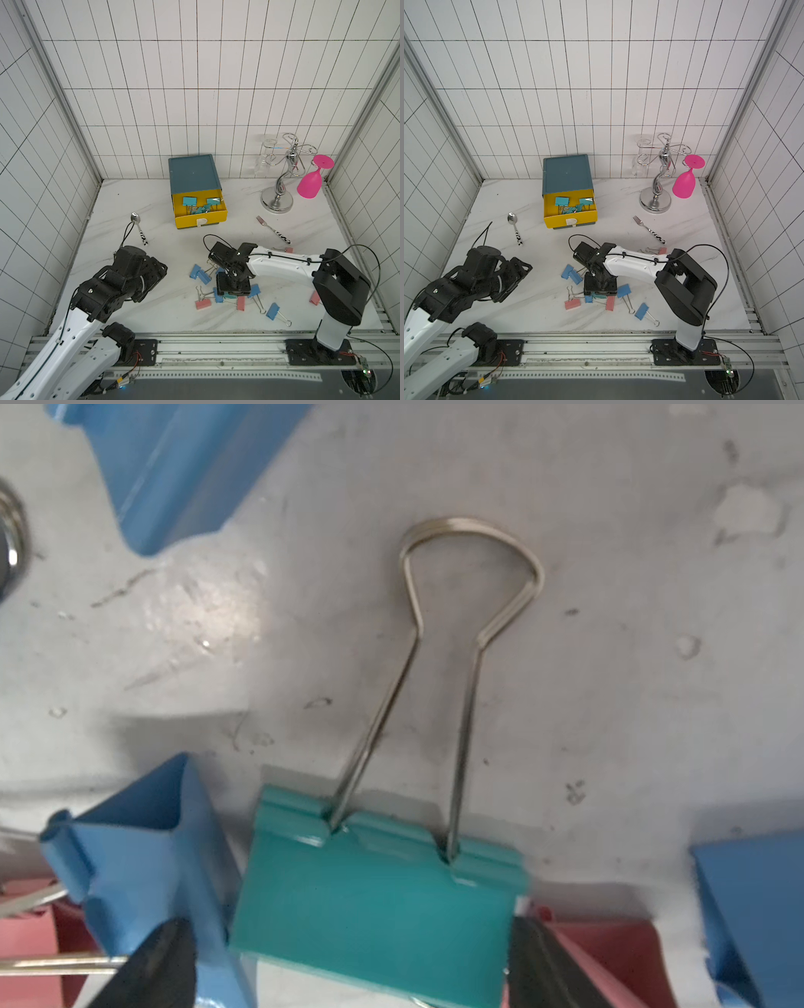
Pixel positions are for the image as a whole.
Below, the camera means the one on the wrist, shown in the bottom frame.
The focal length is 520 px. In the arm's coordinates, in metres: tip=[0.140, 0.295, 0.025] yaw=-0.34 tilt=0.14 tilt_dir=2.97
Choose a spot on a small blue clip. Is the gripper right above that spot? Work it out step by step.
Small blue clip: pixel (162, 871)
Going straight down, the gripper lands at: (356, 947)
Gap right in the image: about -0.031 m
Gap up in the image: about 0.021 m
Image right, in the arm's axes = (cos(yaw), sin(yaw)) = (cos(-0.34), sin(-0.34)) = (0.943, -0.333)
Image up, in the arm's axes = (-sin(yaw), cos(yaw)) = (0.333, 0.943)
Move = gap right * image right + gap up * image up = -0.031 * (0.943, -0.333) + 0.021 * (0.333, 0.943) = (-0.022, 0.030) m
Goal = tip + move = (0.140, 0.295) + (-0.022, 0.030) = (0.118, 0.325) m
Length of the move = sqrt((-0.022)^2 + 0.030^2) = 0.037 m
Lined up (within 0.02 m)? 0.037 >= 0.02, so no
